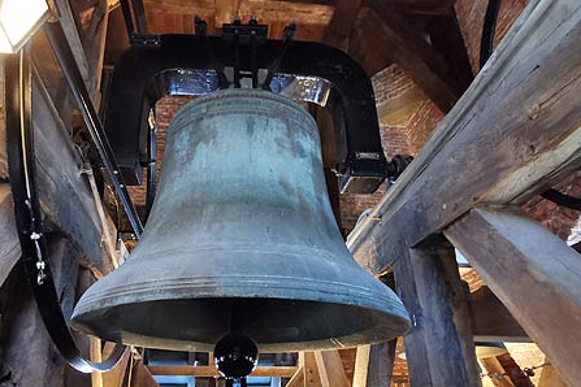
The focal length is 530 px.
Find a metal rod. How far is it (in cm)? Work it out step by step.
Location: (92, 121)
Edge pixels: (51, 22), (139, 235)
Span in the image = sqrt((139 - 51)^2 + (235 - 22)^2) = 230 px
Real span: about 129.1 cm
Depth = focal length * real span / span in the image = 530 * 129.1 / 230 = 297.5 cm
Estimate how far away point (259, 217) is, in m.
2.636
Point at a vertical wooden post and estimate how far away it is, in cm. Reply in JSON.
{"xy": [22, 382], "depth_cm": 299.8}
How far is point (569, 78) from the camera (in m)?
2.217
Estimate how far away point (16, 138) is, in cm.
234.6
